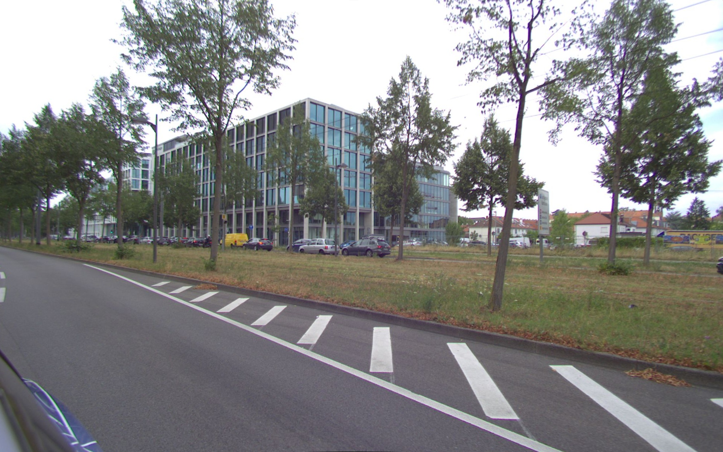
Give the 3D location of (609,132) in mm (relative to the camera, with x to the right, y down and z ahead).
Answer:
(9905, -3502, 14689)

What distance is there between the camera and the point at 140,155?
20.5 meters

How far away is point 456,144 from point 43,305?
64.1 feet

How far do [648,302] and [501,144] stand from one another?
23096mm

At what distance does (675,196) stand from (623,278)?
12.5 meters

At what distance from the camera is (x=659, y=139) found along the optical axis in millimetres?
22115

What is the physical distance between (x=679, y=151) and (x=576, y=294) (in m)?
19.9

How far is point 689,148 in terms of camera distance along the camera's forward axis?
2179 cm

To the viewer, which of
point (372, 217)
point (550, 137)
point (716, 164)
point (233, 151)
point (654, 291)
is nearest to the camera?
point (654, 291)

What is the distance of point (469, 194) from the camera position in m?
30.7

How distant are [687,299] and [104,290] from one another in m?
13.8

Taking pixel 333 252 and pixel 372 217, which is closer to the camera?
pixel 333 252

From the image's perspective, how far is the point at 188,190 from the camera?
3975cm

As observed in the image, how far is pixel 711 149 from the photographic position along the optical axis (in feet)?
72.1

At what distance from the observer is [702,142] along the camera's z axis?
2216cm

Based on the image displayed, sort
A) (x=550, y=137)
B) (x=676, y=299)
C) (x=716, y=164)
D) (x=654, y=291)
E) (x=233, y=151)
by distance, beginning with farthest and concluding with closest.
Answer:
1. (x=233, y=151)
2. (x=716, y=164)
3. (x=550, y=137)
4. (x=654, y=291)
5. (x=676, y=299)

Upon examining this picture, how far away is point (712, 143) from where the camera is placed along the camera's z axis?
73.1 feet

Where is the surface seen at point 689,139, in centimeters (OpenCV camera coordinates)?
(1985, -494, 2235)

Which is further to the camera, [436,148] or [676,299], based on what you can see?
[436,148]

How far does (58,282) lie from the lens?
11.6 m

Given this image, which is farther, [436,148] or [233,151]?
[233,151]

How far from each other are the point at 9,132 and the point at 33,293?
29.7m

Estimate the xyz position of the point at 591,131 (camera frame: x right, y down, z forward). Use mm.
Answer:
(10538, -4050, 16805)
